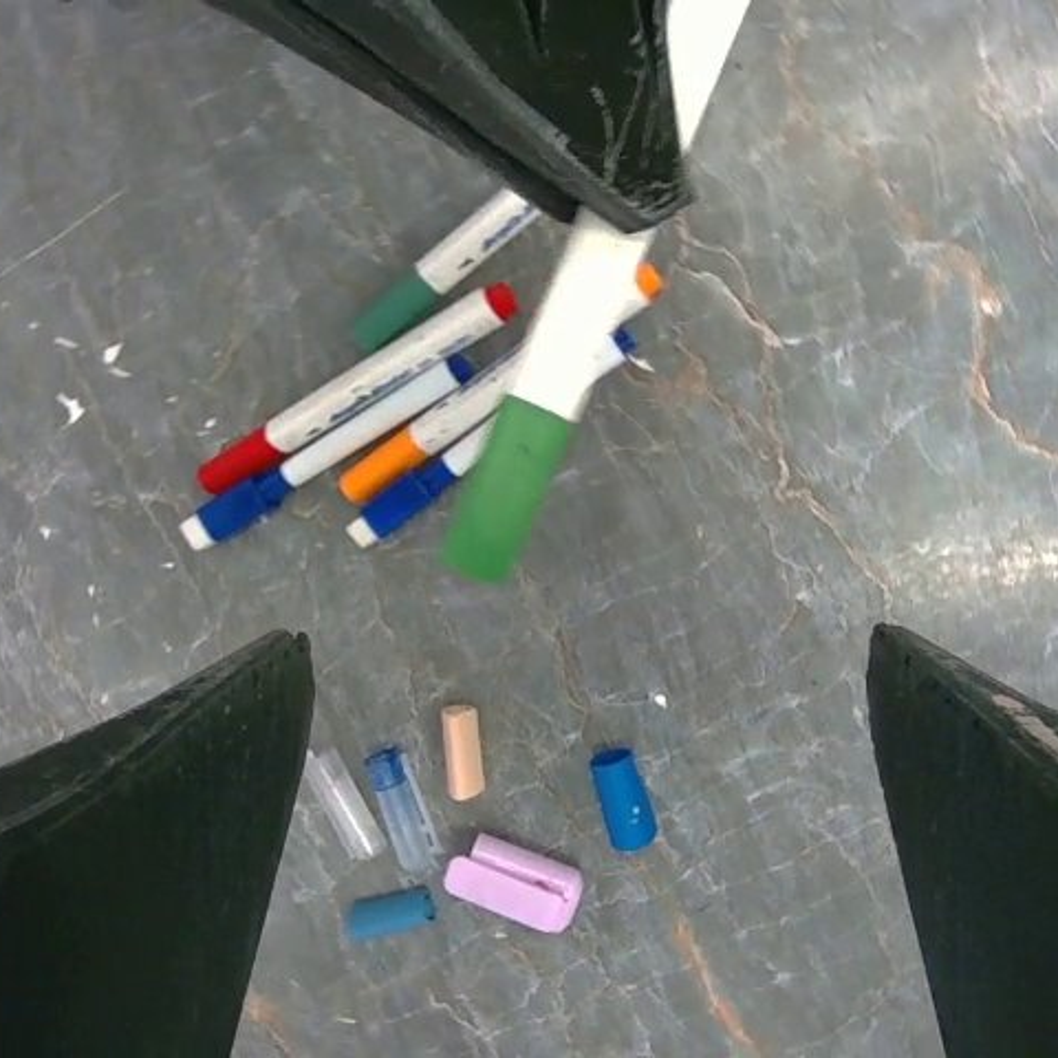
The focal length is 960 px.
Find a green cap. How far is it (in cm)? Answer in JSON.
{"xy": [527, 441], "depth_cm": 15.4}
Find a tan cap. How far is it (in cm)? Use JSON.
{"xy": [457, 717], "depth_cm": 32.0}
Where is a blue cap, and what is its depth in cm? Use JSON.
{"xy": [613, 765], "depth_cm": 31.1}
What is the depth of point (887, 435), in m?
0.296
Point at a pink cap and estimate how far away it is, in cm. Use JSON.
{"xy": [516, 882], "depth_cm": 31.9}
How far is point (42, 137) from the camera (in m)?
0.317
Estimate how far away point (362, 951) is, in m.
0.349
